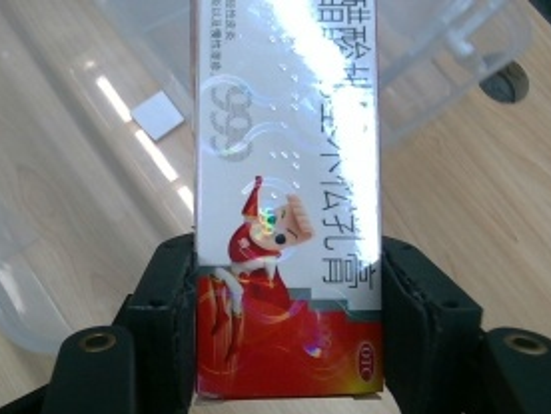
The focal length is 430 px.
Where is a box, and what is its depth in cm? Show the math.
Pixel: (288, 213)
Opposite edges: (199, 199), (380, 197)
Apparent span = sqrt((380 - 199)^2 + (199 - 197)^2) = 181 px
True span ≈ 3.9 cm
Distance = focal length * true span / apparent span = 430 * 3.9 / 181 = 9.3 cm
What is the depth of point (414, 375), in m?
0.079
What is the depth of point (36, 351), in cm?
27.8
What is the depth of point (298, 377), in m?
0.091
